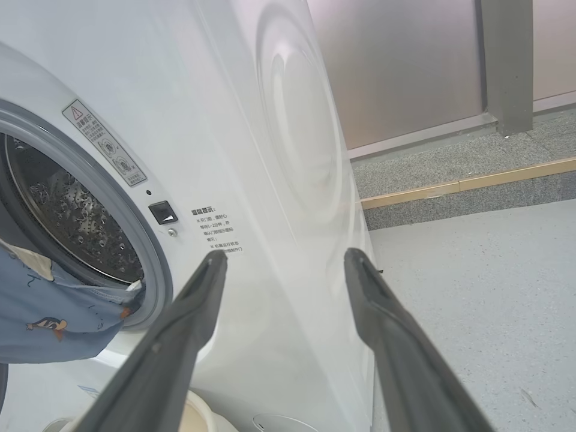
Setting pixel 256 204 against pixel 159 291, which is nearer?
pixel 256 204

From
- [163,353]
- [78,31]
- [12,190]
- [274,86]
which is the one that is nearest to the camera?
[163,353]

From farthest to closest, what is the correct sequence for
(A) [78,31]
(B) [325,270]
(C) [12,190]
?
1. (C) [12,190]
2. (B) [325,270]
3. (A) [78,31]

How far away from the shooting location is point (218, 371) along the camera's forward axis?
0.382 m

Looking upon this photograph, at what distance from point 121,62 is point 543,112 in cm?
121.1

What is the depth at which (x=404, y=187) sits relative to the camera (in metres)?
0.884

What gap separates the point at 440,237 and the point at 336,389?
2.026 feet

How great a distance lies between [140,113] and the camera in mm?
208

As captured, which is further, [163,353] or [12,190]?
[12,190]

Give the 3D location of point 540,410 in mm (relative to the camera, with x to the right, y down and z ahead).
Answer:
(387, 297, 435)

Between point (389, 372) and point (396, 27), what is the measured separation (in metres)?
1.132

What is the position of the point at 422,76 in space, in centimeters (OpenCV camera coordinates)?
(45.7, -47.7, 100.2)

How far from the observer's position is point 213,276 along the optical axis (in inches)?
3.59

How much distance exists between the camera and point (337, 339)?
1.228 feet

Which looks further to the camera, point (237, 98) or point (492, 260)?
point (492, 260)

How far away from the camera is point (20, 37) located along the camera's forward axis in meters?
0.199

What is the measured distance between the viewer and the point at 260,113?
10.57 inches

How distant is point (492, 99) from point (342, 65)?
1.666 feet

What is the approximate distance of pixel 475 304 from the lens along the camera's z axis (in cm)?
62.1

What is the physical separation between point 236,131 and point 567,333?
67.1 centimetres

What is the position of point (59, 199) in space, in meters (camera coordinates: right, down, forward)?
(-0.377, -0.027, 0.475)

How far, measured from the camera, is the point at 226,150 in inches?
8.47

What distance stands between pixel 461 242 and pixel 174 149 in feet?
2.591
